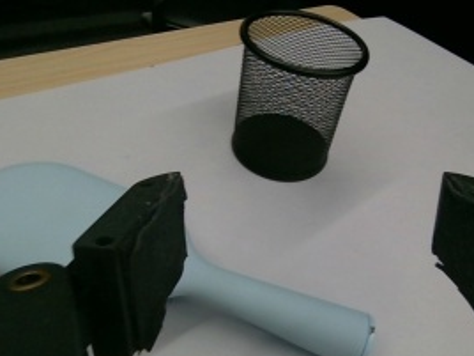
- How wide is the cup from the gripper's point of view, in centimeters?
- About 7.4 cm.
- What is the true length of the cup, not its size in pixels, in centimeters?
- About 12.8 cm.
